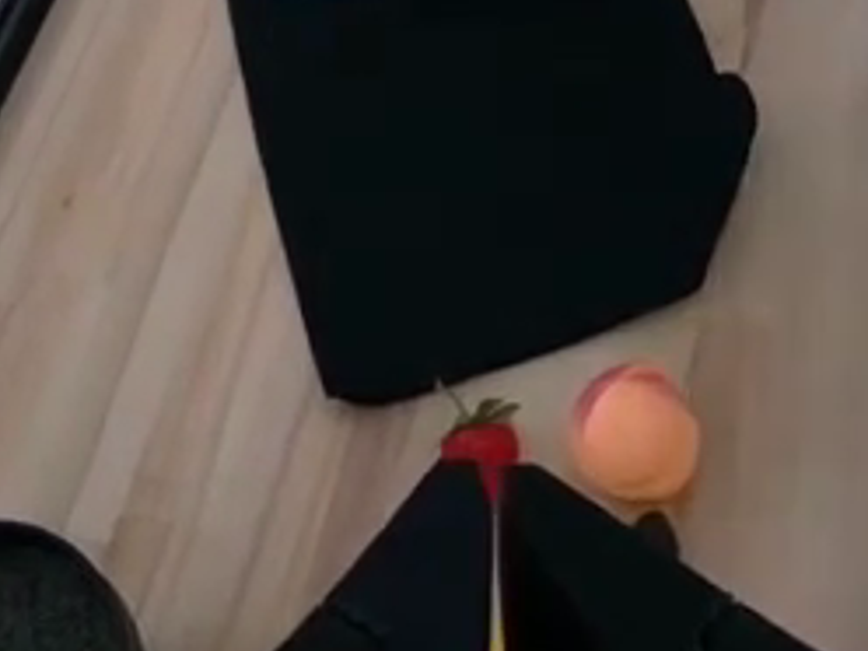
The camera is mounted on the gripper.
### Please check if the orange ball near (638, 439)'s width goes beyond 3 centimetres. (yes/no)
Yes.

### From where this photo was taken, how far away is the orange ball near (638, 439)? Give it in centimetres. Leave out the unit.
42.4

